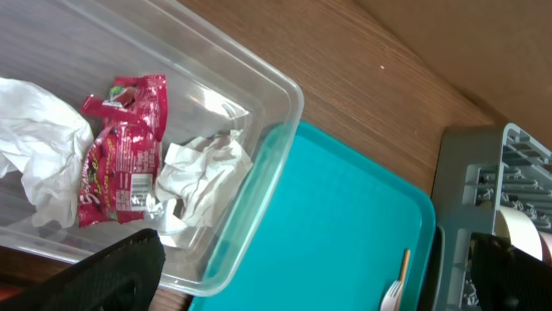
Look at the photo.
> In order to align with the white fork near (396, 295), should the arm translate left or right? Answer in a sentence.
I'm going with right.
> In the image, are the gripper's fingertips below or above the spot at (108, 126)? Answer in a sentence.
In the image, the gripper's fingertips are below the spot at (108, 126).
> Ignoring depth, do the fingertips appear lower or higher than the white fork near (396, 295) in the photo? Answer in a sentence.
In the photo, the fingertips appear higher than the white fork near (396, 295).
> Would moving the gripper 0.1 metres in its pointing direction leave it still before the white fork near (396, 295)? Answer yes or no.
yes
